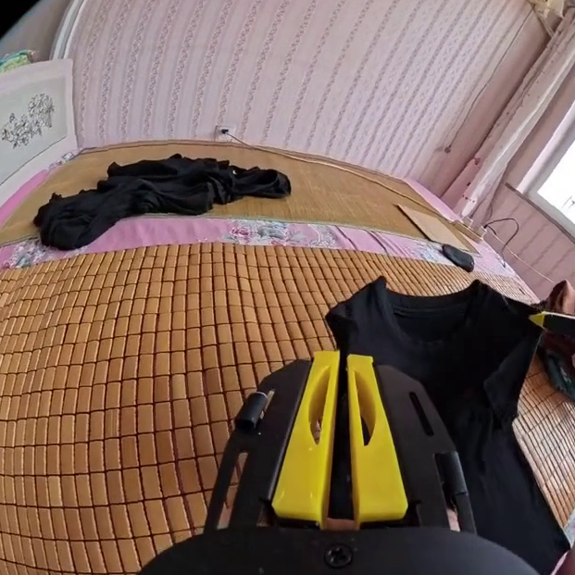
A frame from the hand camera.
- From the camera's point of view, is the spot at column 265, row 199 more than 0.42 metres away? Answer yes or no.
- yes
